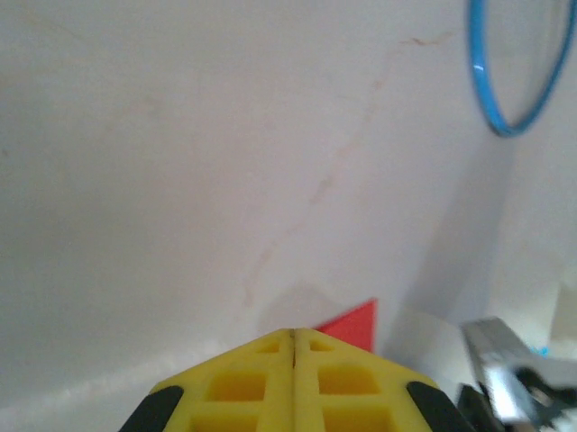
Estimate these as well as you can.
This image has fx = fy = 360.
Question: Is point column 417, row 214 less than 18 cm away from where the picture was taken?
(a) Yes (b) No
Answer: (b) No

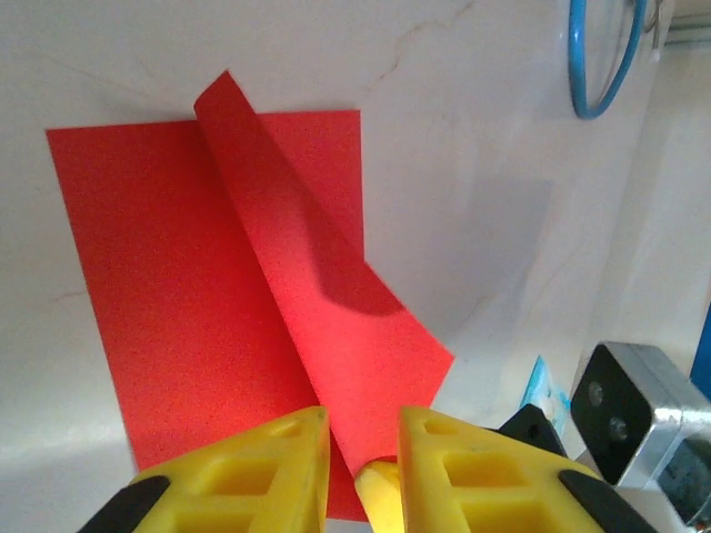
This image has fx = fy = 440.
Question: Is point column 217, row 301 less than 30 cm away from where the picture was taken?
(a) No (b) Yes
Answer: (b) Yes

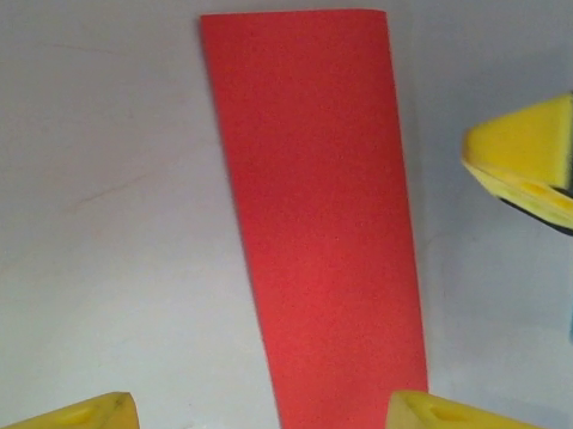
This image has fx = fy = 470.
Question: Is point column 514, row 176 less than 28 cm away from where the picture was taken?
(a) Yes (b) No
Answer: (a) Yes

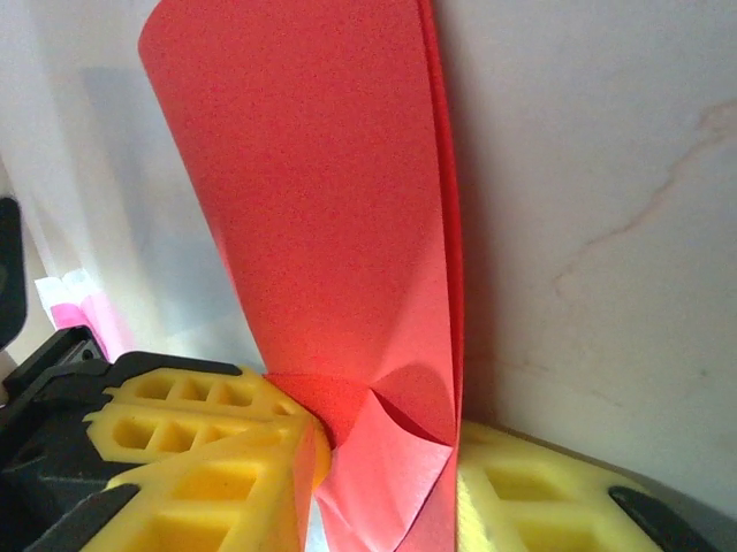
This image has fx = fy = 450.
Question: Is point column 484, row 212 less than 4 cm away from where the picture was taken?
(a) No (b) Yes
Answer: (a) No

